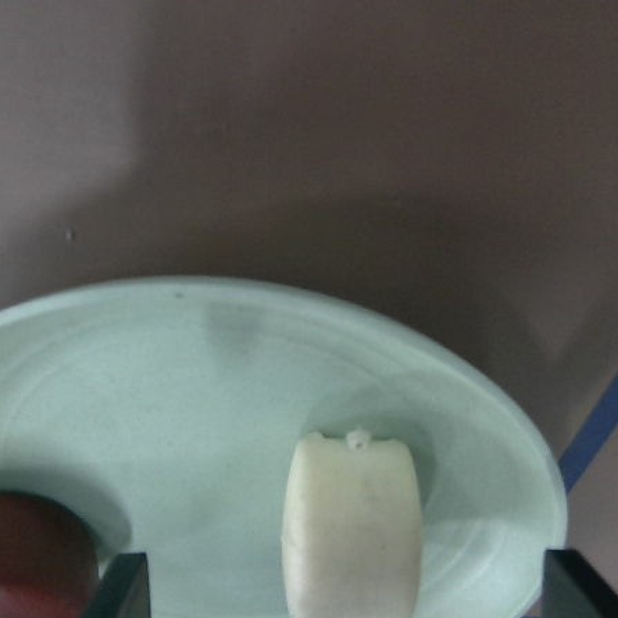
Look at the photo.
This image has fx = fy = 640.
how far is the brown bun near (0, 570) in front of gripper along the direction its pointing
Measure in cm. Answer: 1.5 cm more.
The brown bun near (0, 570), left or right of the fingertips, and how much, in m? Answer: About 0.092 m left.
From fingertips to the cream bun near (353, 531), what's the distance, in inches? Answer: About 0.4 in straight-line.
